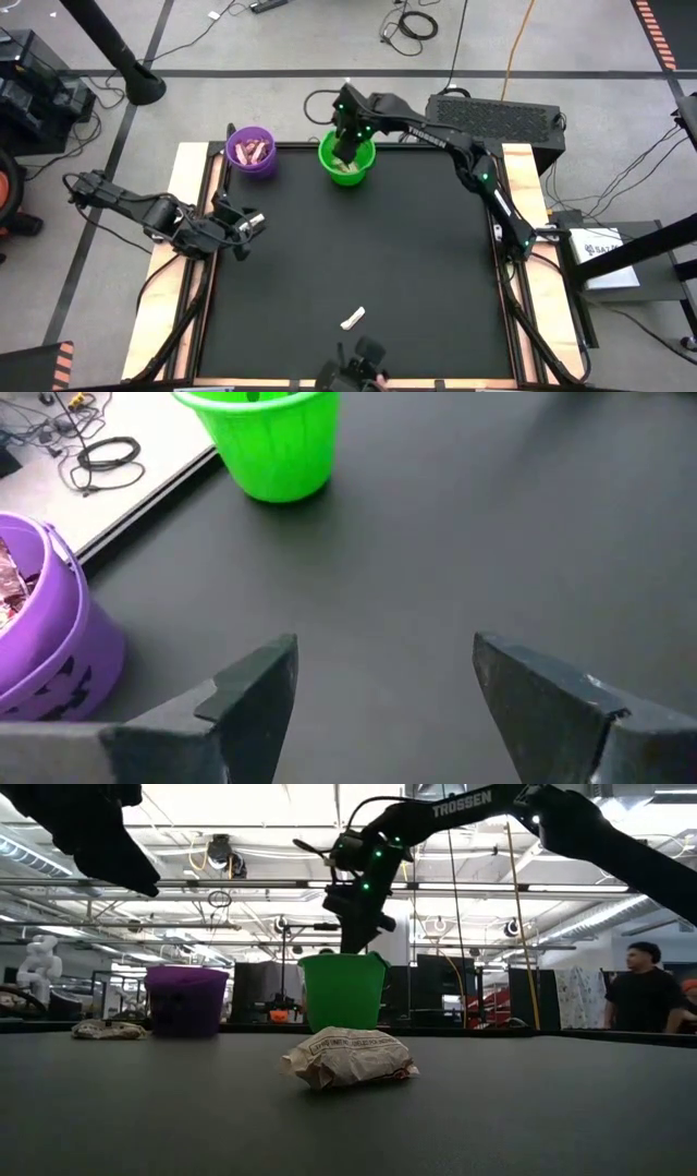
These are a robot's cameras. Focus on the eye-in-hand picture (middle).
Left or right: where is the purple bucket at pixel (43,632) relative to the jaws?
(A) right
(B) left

(B) left

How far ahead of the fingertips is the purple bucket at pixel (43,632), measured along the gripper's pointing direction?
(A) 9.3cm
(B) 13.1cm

(A) 9.3cm

